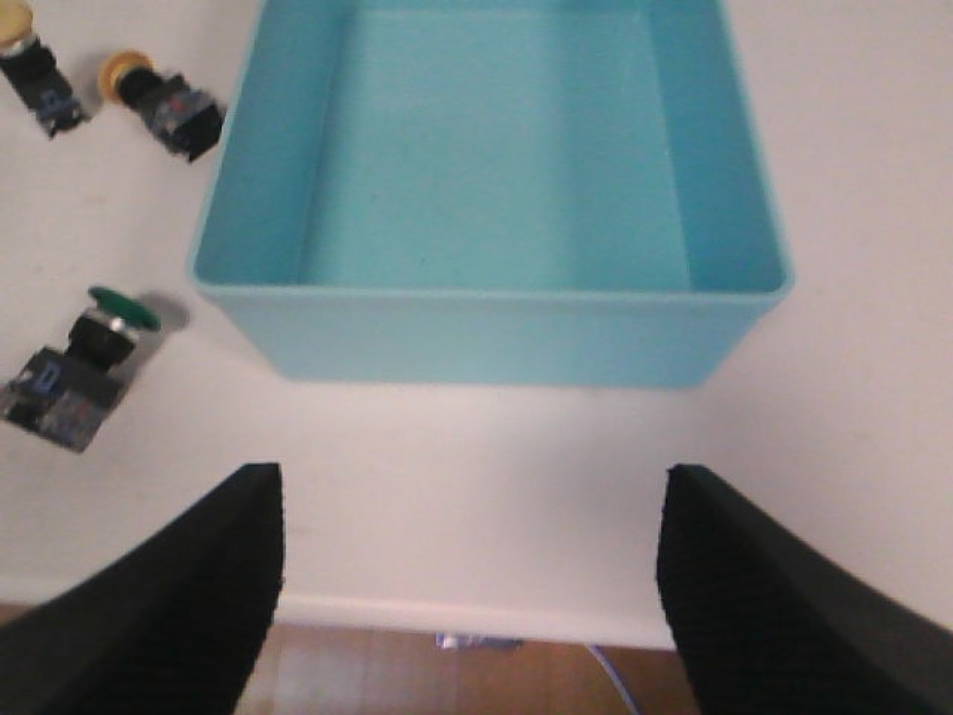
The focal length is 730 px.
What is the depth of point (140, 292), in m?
0.41
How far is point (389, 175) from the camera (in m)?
0.44
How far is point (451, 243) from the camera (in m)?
0.41
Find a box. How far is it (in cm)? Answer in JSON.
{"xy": [468, 189], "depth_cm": 43.2}
